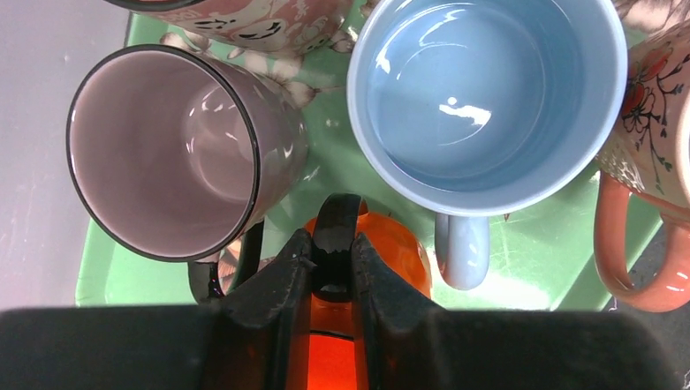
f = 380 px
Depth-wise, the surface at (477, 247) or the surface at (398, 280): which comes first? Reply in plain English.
The surface at (398, 280) is nearer the lens.

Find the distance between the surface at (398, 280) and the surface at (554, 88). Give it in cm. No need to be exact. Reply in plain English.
approx 11cm

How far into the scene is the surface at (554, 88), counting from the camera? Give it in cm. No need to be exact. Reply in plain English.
I'd say 15cm.

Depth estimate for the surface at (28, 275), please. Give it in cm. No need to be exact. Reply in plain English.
It's roughly 27cm from the lens.

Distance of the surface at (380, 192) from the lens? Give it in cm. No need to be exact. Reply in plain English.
Estimated at 23cm.

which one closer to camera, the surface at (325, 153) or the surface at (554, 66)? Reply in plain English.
The surface at (554, 66), it seems.

